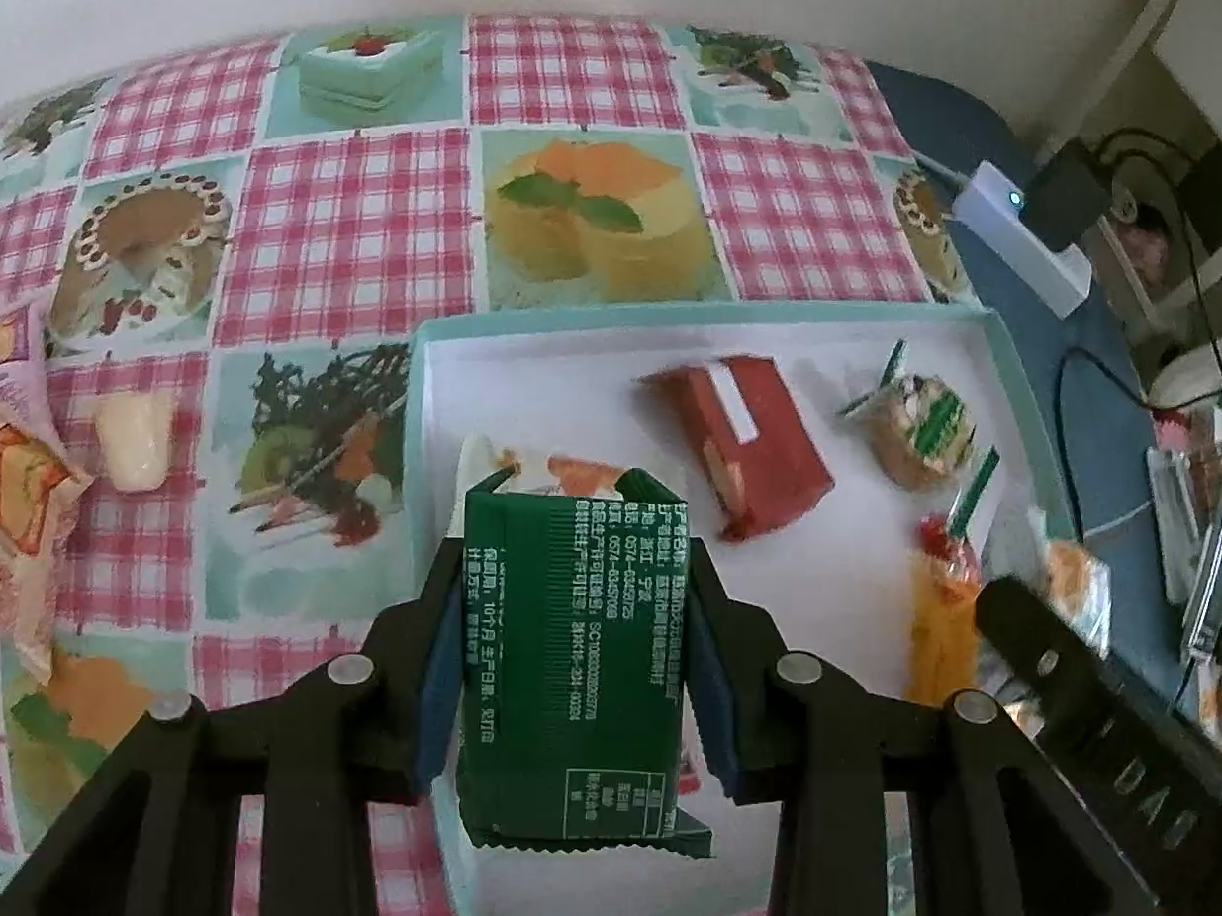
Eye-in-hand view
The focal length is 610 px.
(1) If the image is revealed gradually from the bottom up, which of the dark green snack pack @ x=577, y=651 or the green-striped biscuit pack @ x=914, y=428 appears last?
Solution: the green-striped biscuit pack
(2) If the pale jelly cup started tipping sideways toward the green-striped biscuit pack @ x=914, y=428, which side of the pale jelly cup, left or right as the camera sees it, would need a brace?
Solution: right
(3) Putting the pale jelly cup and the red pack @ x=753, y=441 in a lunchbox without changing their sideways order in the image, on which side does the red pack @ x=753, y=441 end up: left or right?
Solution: right
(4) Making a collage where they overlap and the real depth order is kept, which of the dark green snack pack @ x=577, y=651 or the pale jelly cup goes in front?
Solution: the dark green snack pack
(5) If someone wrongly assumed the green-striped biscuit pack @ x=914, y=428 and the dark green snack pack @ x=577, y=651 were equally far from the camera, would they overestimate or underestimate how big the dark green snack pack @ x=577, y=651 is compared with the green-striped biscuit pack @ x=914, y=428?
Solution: overestimate
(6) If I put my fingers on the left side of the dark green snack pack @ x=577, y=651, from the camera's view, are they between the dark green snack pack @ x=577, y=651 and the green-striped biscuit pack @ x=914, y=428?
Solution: no
